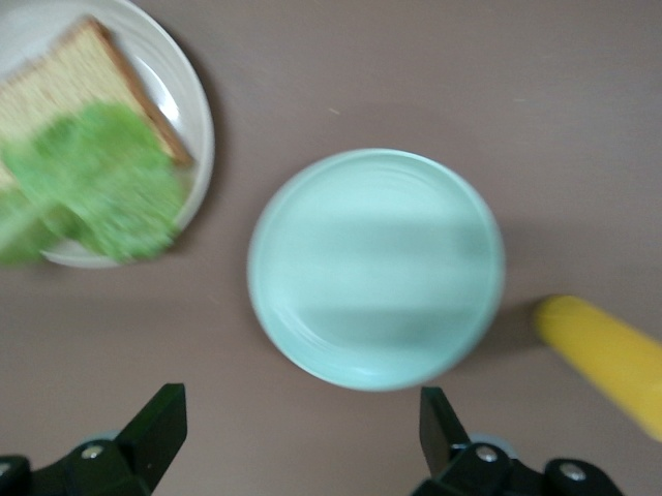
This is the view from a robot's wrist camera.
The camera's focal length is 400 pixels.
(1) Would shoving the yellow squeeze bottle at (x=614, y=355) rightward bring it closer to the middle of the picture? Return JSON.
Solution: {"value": "no"}
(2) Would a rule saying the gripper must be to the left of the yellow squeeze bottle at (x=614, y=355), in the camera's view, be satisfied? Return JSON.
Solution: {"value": "yes"}
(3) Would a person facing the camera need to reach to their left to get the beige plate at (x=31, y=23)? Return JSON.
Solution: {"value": "no"}
